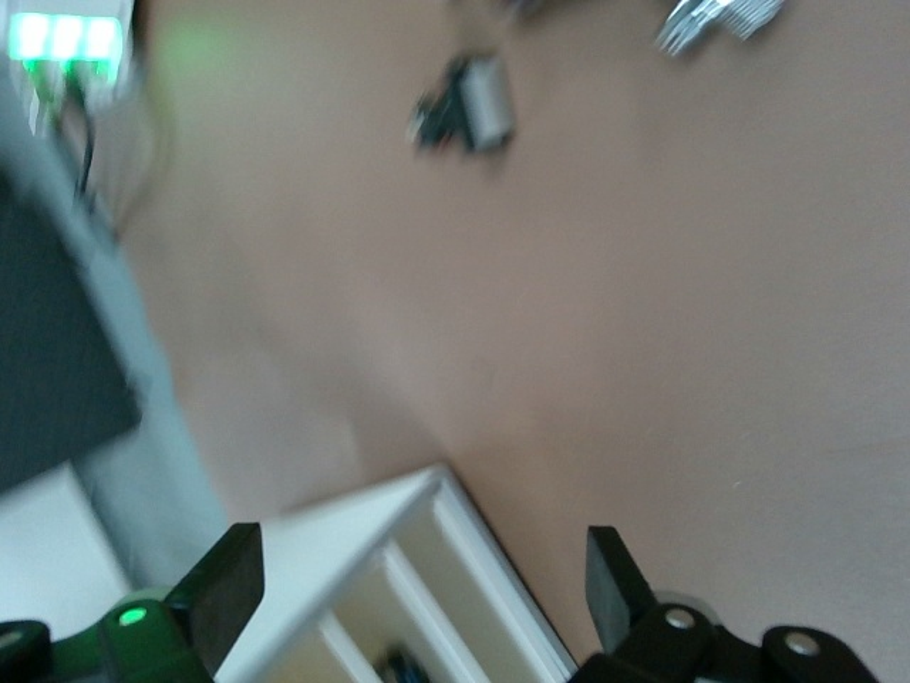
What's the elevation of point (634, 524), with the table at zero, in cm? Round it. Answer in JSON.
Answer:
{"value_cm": 0}
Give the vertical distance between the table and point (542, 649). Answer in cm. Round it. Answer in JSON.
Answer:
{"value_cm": 2}
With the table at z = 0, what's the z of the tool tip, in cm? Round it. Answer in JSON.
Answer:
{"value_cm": 22}
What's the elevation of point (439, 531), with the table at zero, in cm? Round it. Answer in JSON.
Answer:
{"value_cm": 3}
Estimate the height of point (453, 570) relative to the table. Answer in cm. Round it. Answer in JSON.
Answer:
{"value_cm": 4}
